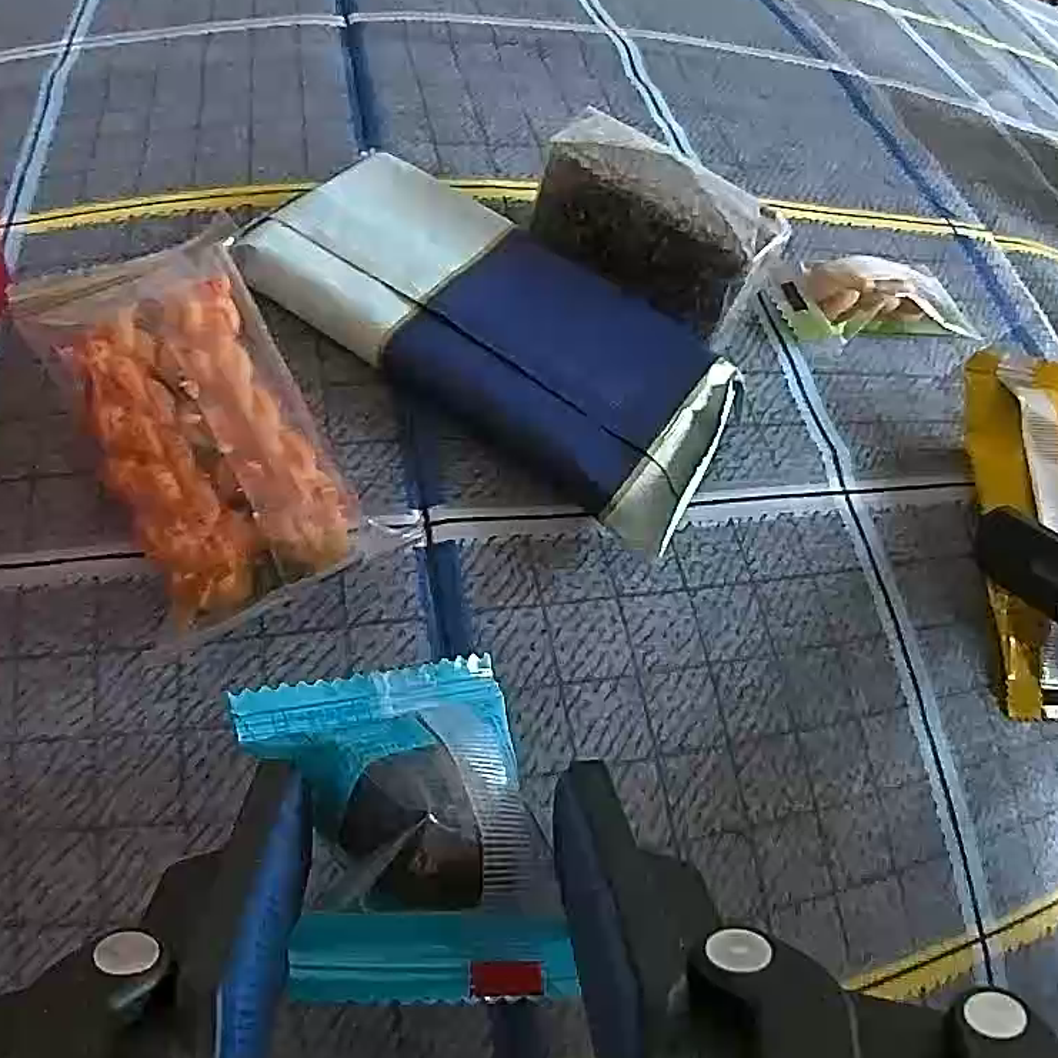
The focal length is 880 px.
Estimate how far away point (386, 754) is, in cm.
11.7
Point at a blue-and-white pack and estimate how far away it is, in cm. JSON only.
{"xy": [526, 349], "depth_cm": 18.4}
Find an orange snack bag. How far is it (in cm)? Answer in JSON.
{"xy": [197, 434], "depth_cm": 16.2}
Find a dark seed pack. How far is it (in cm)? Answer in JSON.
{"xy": [640, 220], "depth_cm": 19.2}
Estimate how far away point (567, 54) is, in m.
0.28
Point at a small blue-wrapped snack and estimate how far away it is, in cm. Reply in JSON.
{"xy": [404, 805], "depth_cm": 11.2}
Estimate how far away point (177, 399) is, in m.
0.17
